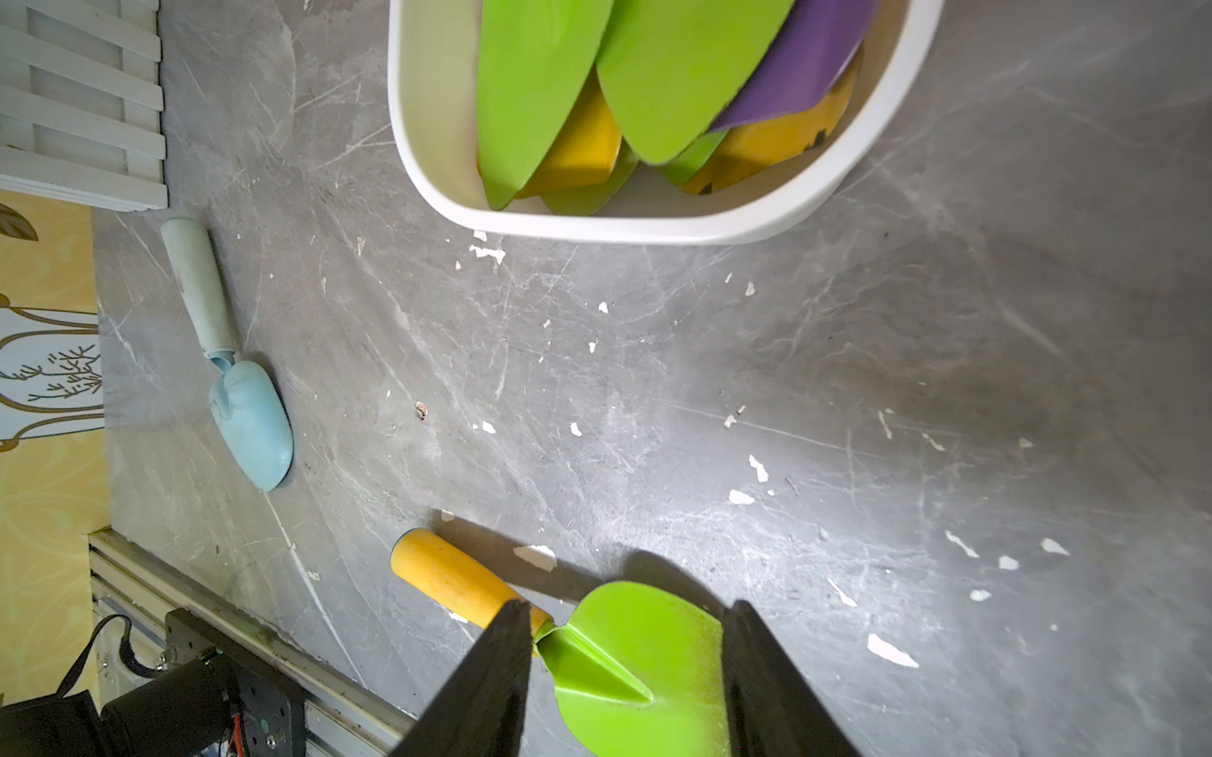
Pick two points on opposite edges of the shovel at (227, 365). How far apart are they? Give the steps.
Actual size ≈ 20.0 cm
Edges: (165, 222), (279, 483)
Size in pixels = √((279 − 165)² + (483 − 222)²) = 285 px
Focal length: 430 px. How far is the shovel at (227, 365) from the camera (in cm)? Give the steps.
Depth = focal length × actual size ÷ size in pixels = 430 × 20.0 ÷ 285 = 30.2 cm
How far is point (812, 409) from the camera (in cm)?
16.2
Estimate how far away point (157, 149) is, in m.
0.352
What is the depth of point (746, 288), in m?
0.169
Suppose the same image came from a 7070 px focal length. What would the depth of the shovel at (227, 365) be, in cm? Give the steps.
Depth = focal length × actual size ÷ size in pixels = 7070 × 20.0 ÷ 285 = 496.1 cm
